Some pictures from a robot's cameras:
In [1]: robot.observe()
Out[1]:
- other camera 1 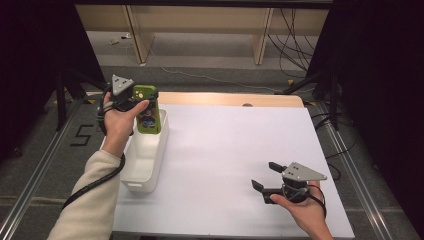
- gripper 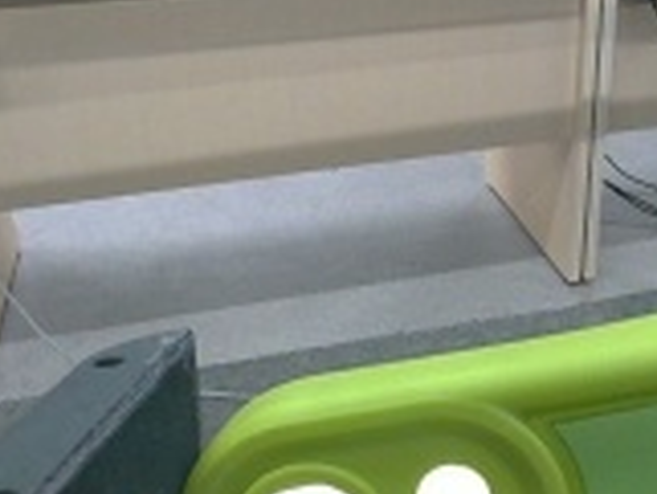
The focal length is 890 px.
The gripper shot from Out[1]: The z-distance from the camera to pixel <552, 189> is 1.84 m.
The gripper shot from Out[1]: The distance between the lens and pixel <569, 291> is 1.77 m.
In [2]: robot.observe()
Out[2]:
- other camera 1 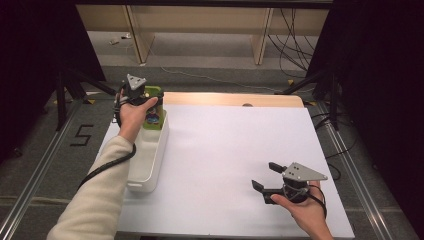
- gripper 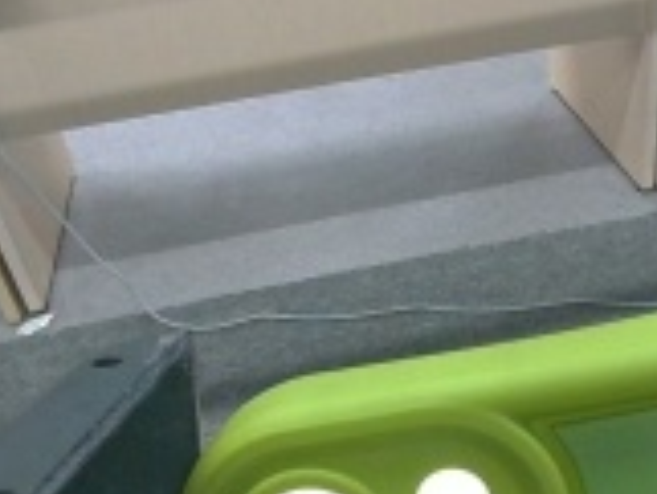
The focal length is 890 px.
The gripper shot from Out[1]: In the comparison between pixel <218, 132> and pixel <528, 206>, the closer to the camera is pixel <218, 132>.
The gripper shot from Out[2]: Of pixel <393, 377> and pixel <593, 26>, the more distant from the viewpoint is pixel <593, 26>.
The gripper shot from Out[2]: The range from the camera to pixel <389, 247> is 1.69 m.
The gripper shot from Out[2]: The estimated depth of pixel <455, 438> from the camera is 0.08 m.
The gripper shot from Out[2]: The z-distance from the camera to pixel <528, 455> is 0.08 m.
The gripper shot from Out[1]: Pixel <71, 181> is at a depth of 1.62 m.
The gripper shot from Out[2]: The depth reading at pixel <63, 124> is 1.57 m.
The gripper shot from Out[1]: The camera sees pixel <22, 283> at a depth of 2.06 m.
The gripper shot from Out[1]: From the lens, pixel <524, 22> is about 1.57 m away.
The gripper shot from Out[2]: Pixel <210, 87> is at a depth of 1.57 m.
